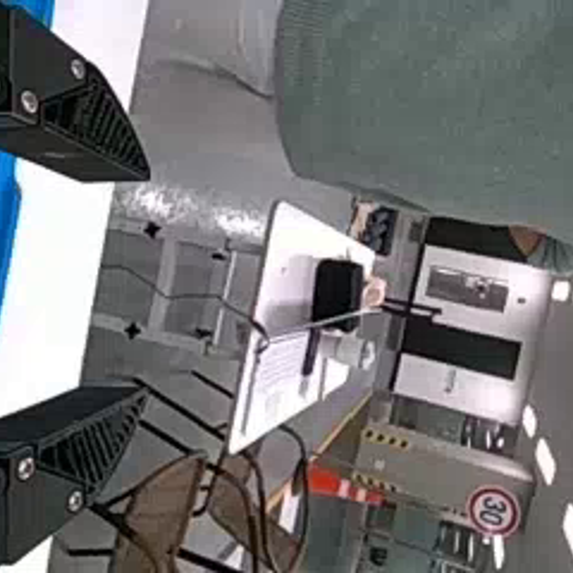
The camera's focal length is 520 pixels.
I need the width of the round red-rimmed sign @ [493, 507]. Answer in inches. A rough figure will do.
around 17 in

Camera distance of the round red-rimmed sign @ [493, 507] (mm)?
around 4530 mm

